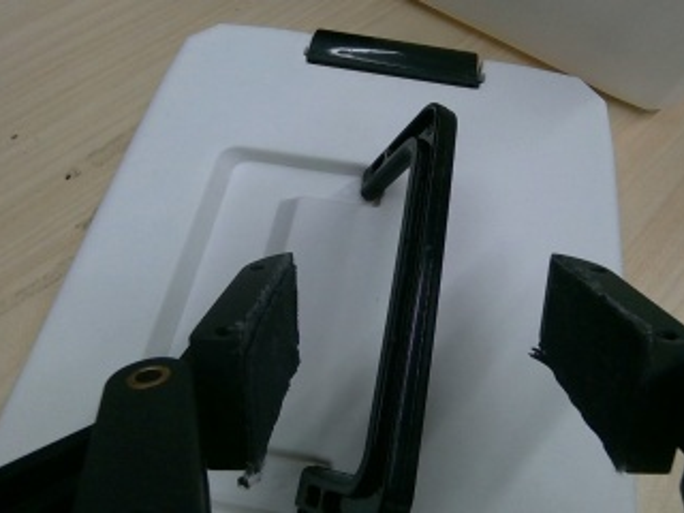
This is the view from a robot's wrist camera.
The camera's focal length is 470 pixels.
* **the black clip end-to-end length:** 2.7 inches
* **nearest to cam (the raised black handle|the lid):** The raised black handle
